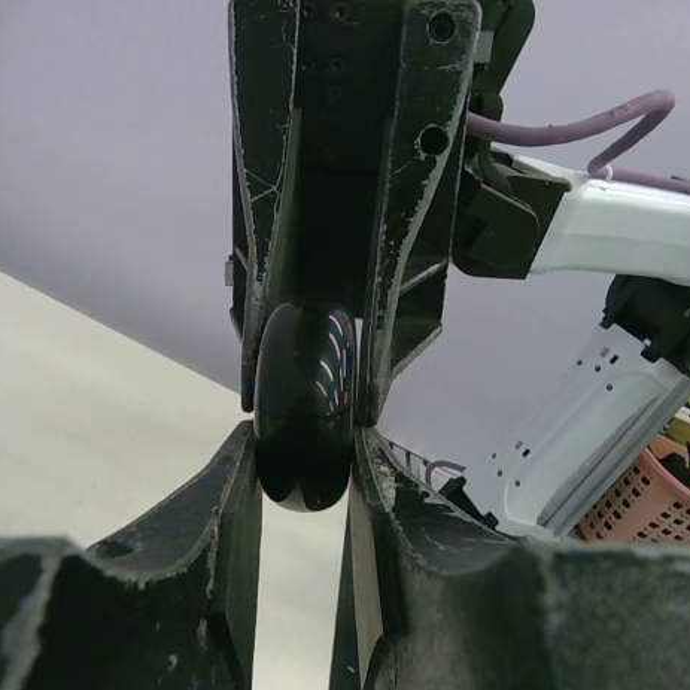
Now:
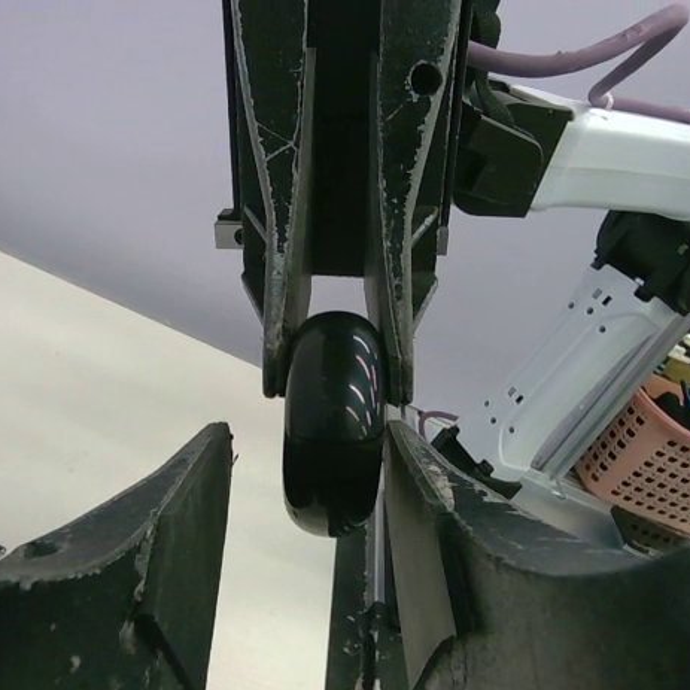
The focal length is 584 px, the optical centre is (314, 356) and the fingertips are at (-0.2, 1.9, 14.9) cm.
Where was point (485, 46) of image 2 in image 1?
[484, 118]
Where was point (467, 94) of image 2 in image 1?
[469, 163]
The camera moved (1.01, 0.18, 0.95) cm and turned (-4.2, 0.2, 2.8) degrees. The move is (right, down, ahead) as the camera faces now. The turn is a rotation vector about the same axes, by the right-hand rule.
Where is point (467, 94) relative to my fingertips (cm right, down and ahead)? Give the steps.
In image 1: (469, 163)
Lens distortion: small
With the camera's turn undone = (469, 163) rotated by (4.2, -0.2, -2.8) degrees = (460, 107)
Parallax in y = 107 - 94 = 13 px
Pixels from centre = 107 - 356 = -249 px
Depth = (focal length × move down - pixels from centre × move ahead) / parallax = (584 × 0.18 - (-249) × 0.95) / 13 = (105.12 - (-236.55)) / 13 = 341.67 / 13 = 26.3 cm
Right of the camera = (x - centre x) × depth / focal length = (467 - 314) × 26.3 / 584 = 6.9 cm
Down from the camera = (y - centre y) × depth / focal length = (94 - 356) × 26.3 / 584 = -11.8 cm
From the fingertips = (right, down, depth) - fingertips = (6.9, -11.8, 26.3) - (-0.2, 1.9, 14.9) = (7.1, -13.7, 11.4) cm
Between the fingers? no
